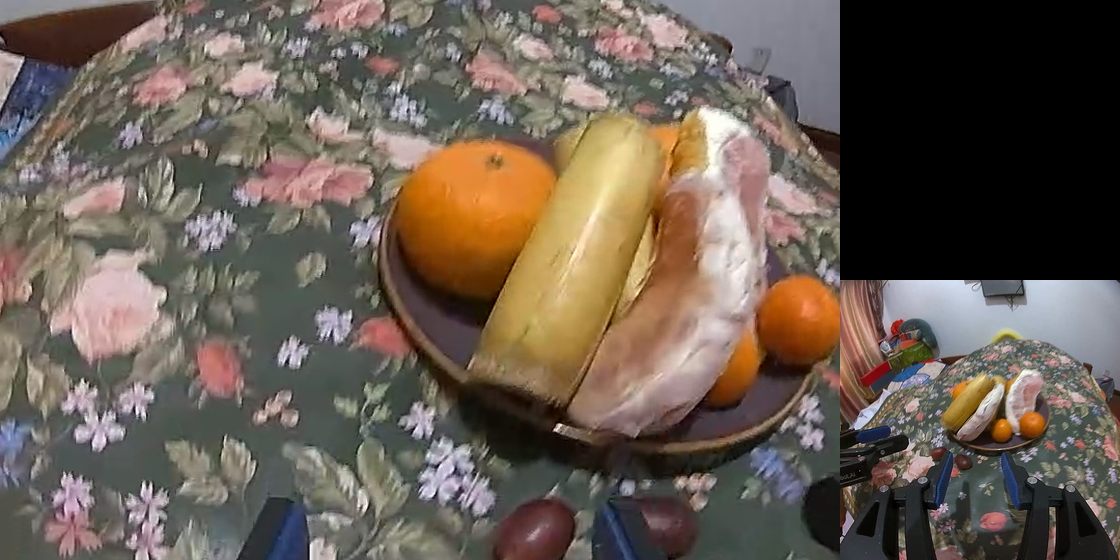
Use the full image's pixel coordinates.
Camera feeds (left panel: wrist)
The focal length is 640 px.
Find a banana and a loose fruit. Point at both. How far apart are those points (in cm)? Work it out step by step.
Banana: pixel (581, 250), depth: about 19.5 cm
Loose fruit: pixel (533, 531), depth: about 17.9 cm
Difference in the image plane: about 8.5 cm
Depth difference = 19.5 - 17.9 = 1.6 cm
Distance = sqrt(difference in the image plane^2 + depth difference^2) = sqrt(8.5^2 + 1.6^2) = 8.6 cm
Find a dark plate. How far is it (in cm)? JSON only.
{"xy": [428, 329], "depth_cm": 22.9}
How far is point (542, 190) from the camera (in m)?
0.23
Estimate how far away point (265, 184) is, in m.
0.29
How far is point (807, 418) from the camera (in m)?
0.24
